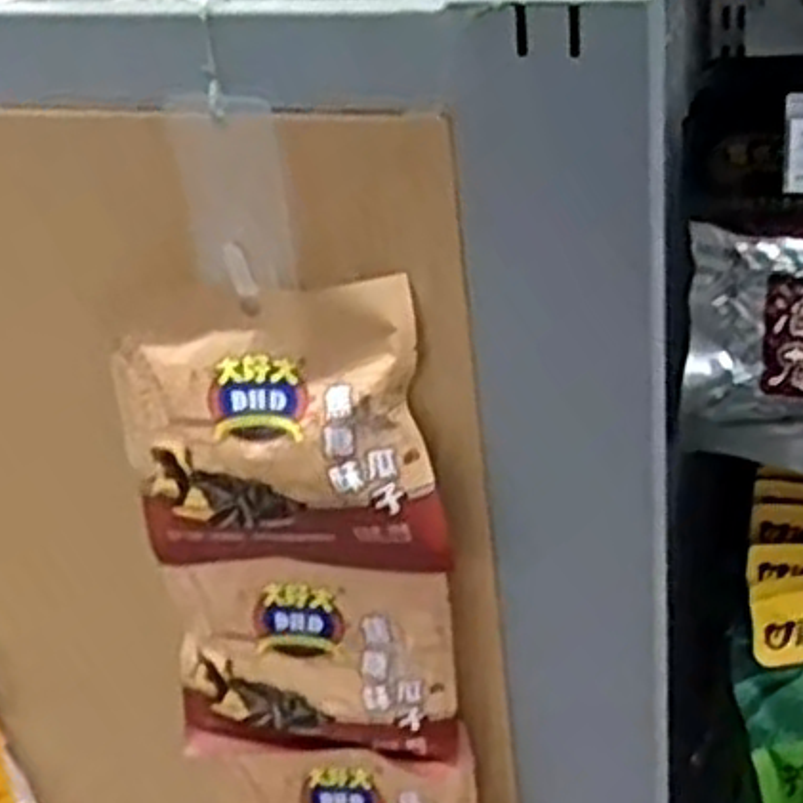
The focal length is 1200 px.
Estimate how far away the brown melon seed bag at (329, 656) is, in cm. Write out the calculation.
Opposite edges: (180, 643), (457, 669)
True size ≈ 10.6 cm
Size in pixels = √((457 - 180)² + (669 - 643)²) = 278 px
Distance = focal length × true size / size in pixels = 1200 × 10.6 / 278 = 45.8 cm
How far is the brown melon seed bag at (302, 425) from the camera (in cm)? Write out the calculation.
Opposite edges: (124, 440), (426, 442)
True size ≈ 10.4 cm
Size in pixels = √((426 - 124)² + (442 - 440)²) = 302 px
Distance = focal length × true size / size in pixels = 1200 × 10.4 / 302 = 41.3 cm
